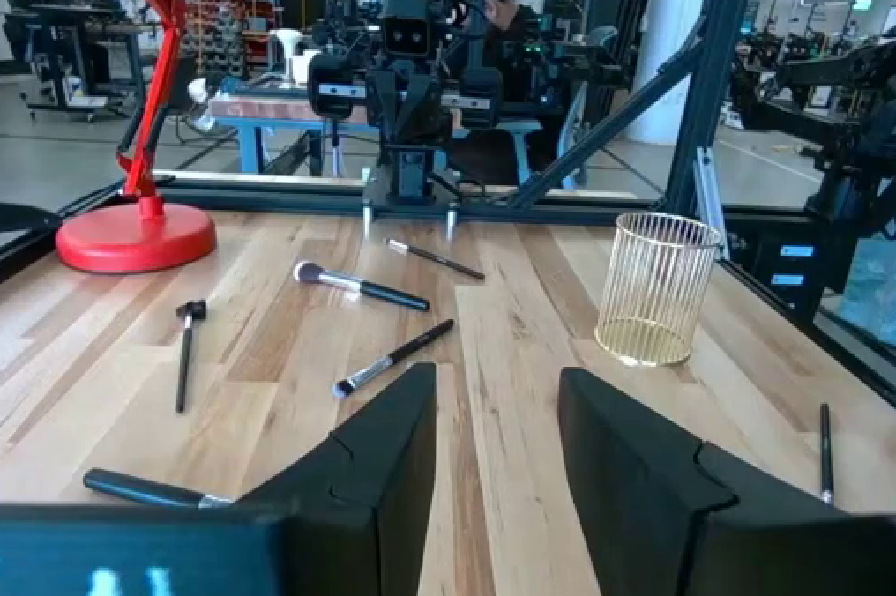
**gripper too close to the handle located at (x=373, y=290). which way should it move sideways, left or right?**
right

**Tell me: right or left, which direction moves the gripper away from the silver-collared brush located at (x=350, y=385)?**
right

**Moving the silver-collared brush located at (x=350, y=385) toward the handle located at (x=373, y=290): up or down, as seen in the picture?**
up

